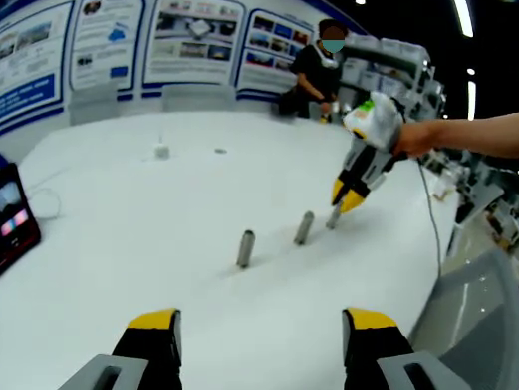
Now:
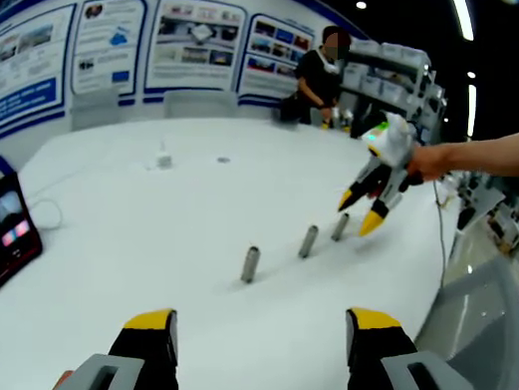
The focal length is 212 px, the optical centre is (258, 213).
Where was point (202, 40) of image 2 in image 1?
[201, 35]
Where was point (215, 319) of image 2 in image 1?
[209, 304]
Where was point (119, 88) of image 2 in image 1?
[117, 83]
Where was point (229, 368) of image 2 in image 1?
[223, 353]
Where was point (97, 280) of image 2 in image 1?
[93, 267]
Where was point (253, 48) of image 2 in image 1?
[251, 43]
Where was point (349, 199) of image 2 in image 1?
[341, 191]
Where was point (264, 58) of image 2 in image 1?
[263, 53]
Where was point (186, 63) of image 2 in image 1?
[185, 58]
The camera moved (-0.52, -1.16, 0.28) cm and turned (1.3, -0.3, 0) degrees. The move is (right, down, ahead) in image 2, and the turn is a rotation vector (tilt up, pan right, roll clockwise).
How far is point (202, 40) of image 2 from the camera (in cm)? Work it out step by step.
Match in image 1: (201, 35)
Lens distortion: too large to triangulate
Estimated depth ≈ 151.2 cm
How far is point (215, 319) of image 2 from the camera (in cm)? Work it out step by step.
Match in image 1: (209, 304)
Lens distortion: too large to triangulate
Estimated depth ≈ 21.4 cm
